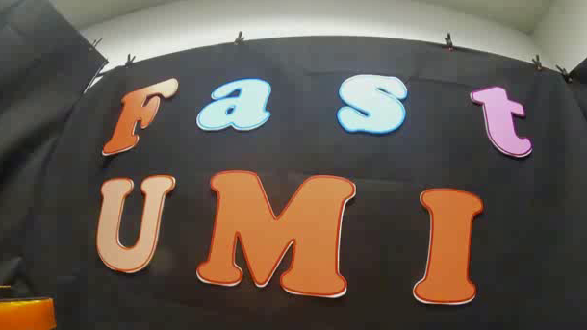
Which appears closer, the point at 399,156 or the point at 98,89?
the point at 399,156

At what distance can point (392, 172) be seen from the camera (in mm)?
695

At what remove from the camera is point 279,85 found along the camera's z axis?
88.3 centimetres

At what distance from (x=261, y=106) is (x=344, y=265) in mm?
532

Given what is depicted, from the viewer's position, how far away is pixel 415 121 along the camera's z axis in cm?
75.4

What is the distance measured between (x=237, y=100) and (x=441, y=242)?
0.694m

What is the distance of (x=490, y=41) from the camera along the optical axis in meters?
0.906

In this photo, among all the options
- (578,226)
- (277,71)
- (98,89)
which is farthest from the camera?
(98,89)

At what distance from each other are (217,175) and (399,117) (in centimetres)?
48.8

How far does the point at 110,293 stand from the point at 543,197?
120.4 centimetres

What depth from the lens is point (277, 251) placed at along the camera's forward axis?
64.6 centimetres

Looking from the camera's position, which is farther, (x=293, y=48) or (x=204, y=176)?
(x=293, y=48)

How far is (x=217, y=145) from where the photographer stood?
81.1 centimetres

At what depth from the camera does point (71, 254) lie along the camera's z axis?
2.456ft

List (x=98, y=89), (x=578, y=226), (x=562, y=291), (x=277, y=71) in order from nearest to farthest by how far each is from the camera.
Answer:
1. (x=562, y=291)
2. (x=578, y=226)
3. (x=277, y=71)
4. (x=98, y=89)

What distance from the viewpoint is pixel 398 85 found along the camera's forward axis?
0.822m

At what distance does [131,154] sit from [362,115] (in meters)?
0.678

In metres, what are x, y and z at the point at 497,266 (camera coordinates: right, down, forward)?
(0.464, 0.231, 0.553)

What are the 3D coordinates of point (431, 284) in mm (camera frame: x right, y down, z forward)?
(297, 276, 563)

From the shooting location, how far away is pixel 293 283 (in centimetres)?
61.1

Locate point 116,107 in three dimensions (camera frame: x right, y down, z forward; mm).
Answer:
(-631, -282, 980)

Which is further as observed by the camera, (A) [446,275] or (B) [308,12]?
(B) [308,12]

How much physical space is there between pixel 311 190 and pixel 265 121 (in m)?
0.263
